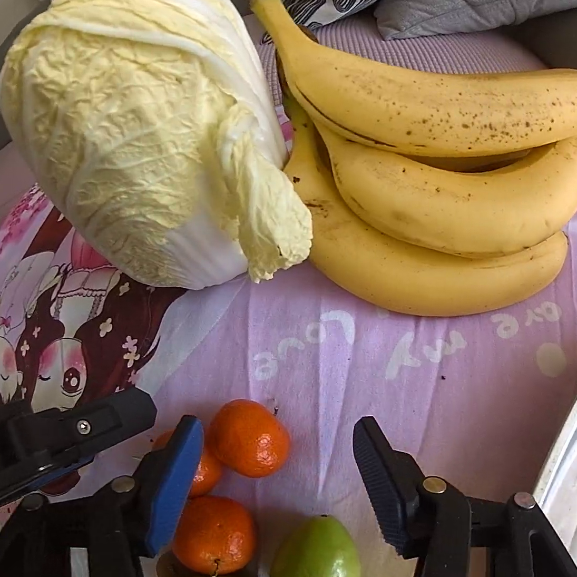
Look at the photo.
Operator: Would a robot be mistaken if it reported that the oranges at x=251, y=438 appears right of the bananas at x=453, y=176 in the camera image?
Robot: yes
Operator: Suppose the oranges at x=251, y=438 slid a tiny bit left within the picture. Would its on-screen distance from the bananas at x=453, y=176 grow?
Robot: yes
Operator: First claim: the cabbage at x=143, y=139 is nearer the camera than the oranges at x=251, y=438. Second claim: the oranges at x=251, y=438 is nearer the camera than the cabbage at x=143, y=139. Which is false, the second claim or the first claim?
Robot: the second claim
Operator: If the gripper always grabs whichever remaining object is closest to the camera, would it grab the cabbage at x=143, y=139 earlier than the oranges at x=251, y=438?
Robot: yes
